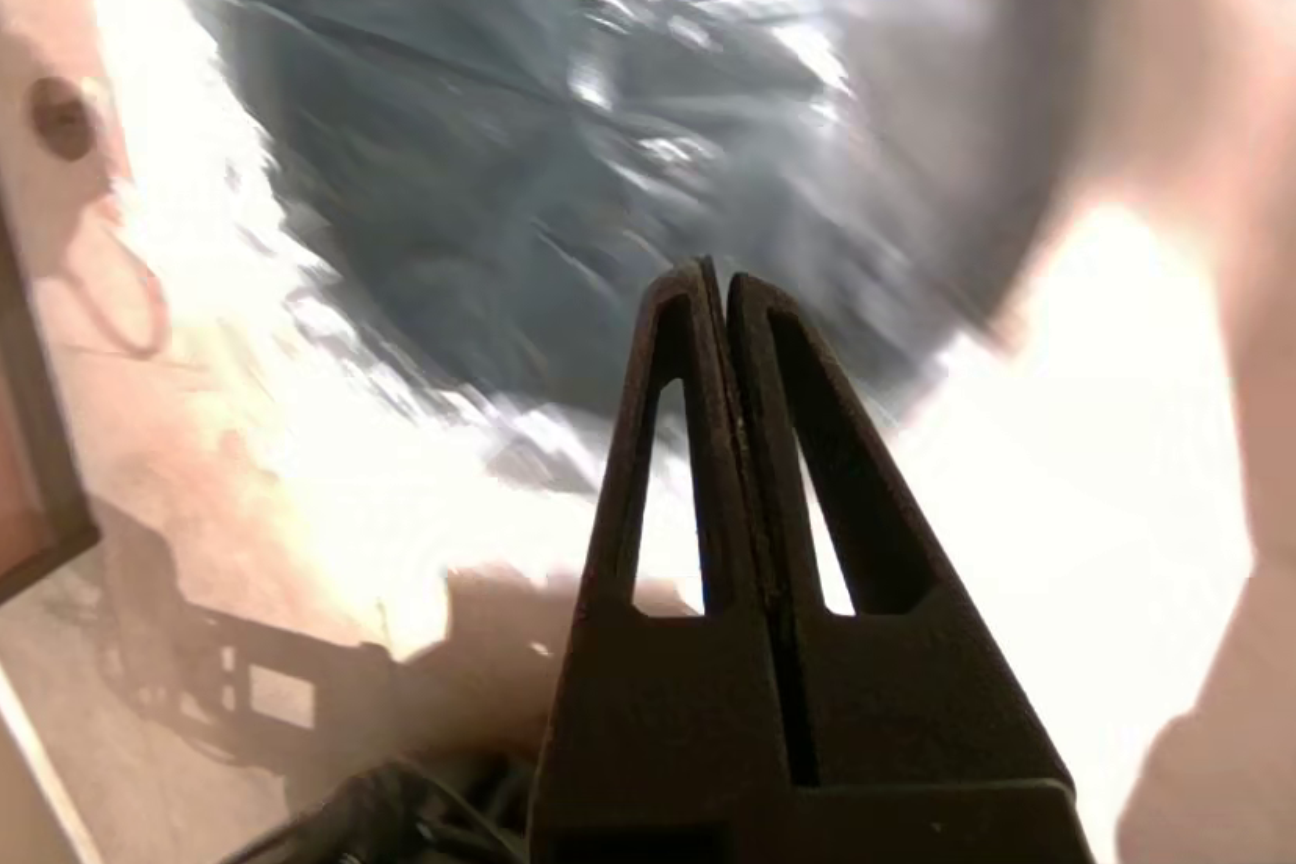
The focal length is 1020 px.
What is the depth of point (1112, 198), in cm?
48.2
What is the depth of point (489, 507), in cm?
70.0
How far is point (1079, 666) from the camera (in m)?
0.578
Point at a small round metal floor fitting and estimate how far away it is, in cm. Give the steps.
Pixel: (60, 115)
Edges: (39, 80), (83, 156)
Apparent span = sqrt((83 - 39)^2 + (156 - 80)^2) = 88 px
Real span: about 6.0 cm
Distance = focal length * real span / apparent span = 1020 * 6.0 / 88 = 69.5 cm
